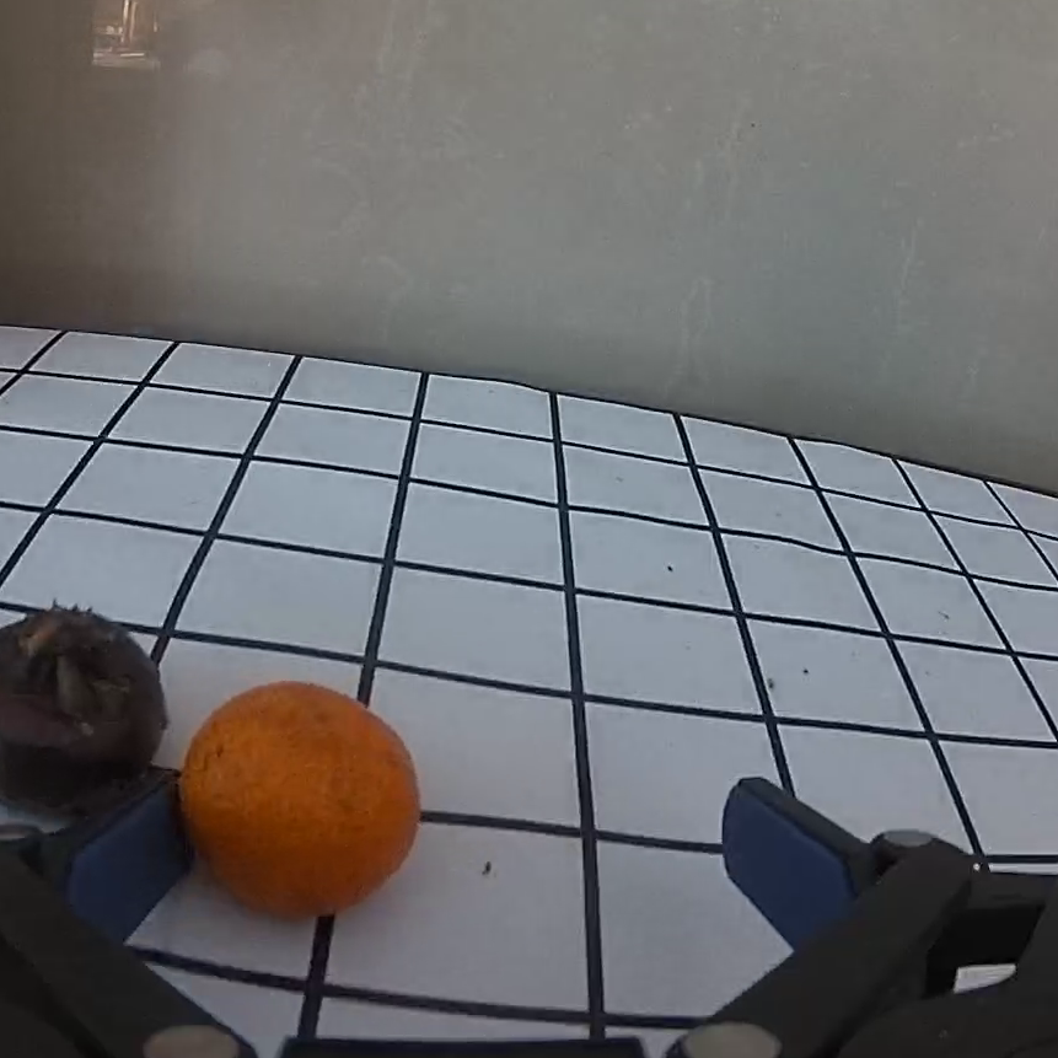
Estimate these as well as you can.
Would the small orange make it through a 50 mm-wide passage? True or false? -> true
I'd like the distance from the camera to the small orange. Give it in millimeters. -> 131 mm
